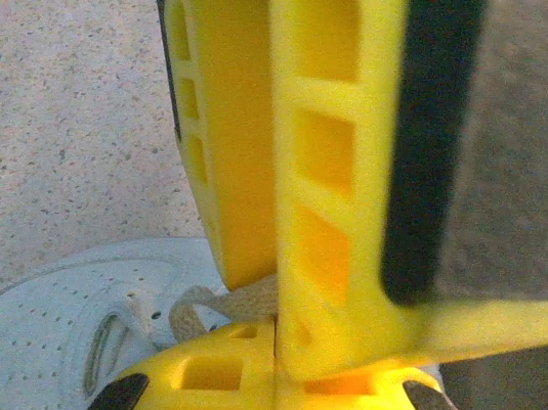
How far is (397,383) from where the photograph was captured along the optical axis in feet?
0.208

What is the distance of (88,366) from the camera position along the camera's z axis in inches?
5.55

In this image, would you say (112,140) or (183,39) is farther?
(112,140)

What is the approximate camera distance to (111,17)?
0.290 meters

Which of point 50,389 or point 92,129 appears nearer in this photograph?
point 50,389

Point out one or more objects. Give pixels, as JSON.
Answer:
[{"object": "flat white lace", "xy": [240, 303]}]

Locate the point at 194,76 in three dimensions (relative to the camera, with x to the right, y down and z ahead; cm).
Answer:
(-1.5, -2.3, 7.2)

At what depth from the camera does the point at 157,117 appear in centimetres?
25.8

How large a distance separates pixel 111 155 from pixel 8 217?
0.071 m

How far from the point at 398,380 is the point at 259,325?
30 mm

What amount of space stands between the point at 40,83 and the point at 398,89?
309 millimetres

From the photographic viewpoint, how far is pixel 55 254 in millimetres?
231

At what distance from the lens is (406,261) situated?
0.105 feet

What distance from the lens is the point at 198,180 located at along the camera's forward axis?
0.084m

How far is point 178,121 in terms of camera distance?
0.086 metres

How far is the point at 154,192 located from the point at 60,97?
103 millimetres

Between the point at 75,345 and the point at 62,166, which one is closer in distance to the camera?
the point at 75,345

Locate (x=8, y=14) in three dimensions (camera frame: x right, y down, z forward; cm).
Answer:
(-20.4, -14.7, 29.7)
